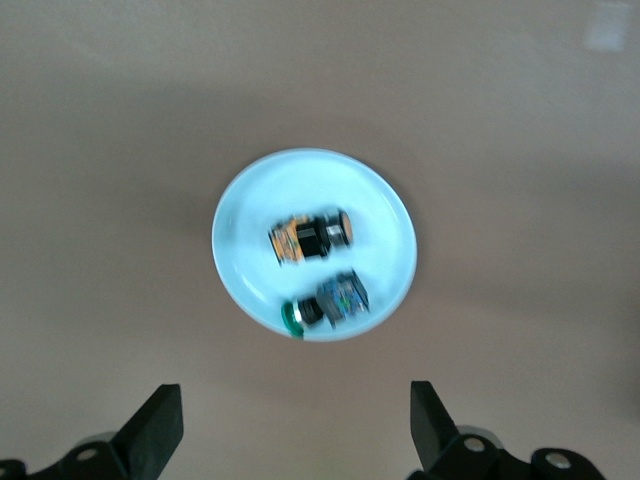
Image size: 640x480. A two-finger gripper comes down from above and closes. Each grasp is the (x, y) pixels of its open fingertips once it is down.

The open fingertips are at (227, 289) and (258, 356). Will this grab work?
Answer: No

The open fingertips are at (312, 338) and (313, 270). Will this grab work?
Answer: Yes

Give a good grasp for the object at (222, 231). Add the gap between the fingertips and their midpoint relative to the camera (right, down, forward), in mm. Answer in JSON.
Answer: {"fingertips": [[315, 275], [398, 307]], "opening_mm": 85, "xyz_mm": [33, 45, 372]}

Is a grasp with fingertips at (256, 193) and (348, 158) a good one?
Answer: No

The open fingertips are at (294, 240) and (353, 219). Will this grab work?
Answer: No

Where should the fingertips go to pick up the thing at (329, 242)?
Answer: [[307, 202], [320, 259]]

